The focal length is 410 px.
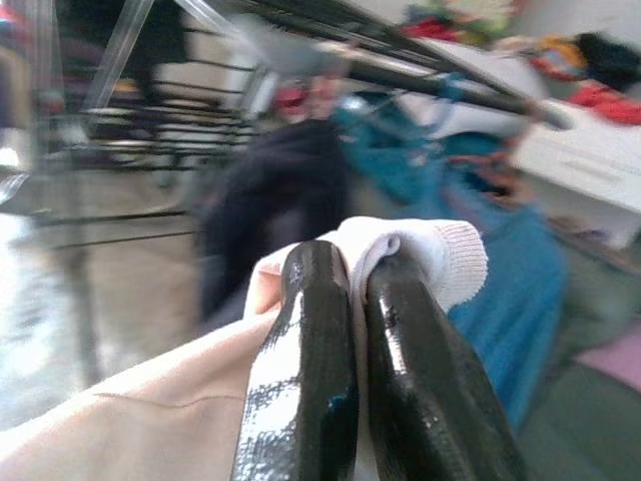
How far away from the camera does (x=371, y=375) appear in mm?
67

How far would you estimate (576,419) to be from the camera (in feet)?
2.920

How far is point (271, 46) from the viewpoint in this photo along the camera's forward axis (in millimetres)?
275

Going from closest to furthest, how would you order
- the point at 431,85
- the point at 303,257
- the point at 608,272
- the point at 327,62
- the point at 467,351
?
1. the point at 467,351
2. the point at 303,257
3. the point at 327,62
4. the point at 431,85
5. the point at 608,272

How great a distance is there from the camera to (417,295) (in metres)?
0.069

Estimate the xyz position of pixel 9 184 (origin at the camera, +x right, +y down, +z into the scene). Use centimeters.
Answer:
(-101.2, -17.8, 128.9)

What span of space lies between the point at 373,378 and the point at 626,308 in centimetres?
104.3

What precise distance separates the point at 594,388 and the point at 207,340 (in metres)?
1.011

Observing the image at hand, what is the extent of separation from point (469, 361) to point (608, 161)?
1.111 meters

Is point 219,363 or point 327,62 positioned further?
point 327,62

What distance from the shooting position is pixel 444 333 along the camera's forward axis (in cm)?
6.3

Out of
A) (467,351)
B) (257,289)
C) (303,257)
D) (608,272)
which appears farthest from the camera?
(608,272)

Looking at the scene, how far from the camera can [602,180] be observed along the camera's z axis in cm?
94.6

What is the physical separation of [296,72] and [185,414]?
0.852ft

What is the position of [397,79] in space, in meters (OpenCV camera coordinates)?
(0.066, -0.145, 0.362)

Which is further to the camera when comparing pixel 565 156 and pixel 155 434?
pixel 565 156

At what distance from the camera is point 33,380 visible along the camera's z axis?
86.9 cm

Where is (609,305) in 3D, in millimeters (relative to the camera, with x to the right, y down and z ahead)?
(602, 137, 840)

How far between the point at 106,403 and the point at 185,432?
1.7 centimetres

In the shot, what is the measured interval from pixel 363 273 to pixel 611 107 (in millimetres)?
1150

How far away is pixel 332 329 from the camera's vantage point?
0.064 metres

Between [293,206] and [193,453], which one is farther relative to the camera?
[293,206]

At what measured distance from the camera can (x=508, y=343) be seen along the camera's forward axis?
49.4 centimetres
